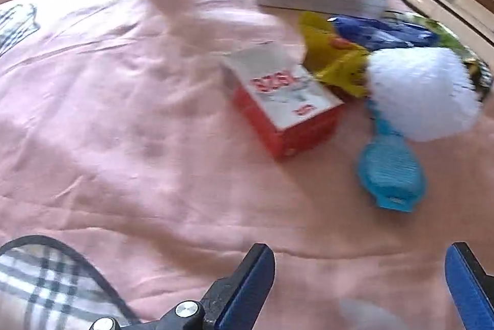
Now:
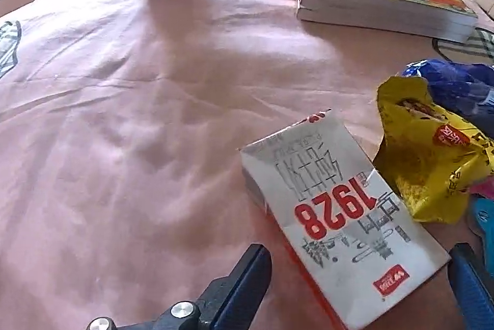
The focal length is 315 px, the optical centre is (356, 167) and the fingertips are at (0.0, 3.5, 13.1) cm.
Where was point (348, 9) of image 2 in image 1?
out of view
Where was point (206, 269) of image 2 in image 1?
[193, 125]
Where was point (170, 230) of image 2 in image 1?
[171, 107]
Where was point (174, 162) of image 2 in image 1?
[174, 76]
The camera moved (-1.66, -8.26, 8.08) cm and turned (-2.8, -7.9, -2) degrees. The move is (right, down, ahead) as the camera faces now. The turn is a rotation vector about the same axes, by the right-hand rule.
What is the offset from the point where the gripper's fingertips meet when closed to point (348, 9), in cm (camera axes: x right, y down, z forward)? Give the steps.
Same point in image 1: out of view, so can't triangulate
Estimated depth ≈ 22.6 cm
Right of the camera ≈ -0.6 cm
Down from the camera ≈ -12.4 cm
From the fingertips = (right, down, depth) - fingertips = (-0.6, -12.4, 22.6) - (0.0, 3.5, 13.1) = (-0.6, -15.9, 9.5) cm
Would the fingertips close on that exact spot? no
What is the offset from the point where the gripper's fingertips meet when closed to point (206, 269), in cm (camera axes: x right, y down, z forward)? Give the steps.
Same point in image 1: (193, 125)
Lens distortion: too large to triangulate
Estimated depth ≈ 11.6 cm
Right of the camera ≈ -6.3 cm
Down from the camera ≈ 4.3 cm
From the fingertips = (right, down, depth) - fingertips = (-6.3, 4.3, 11.6) - (0.0, 3.5, 13.1) = (-6.3, 0.8, -1.5) cm
Would the fingertips close on that exact spot? no
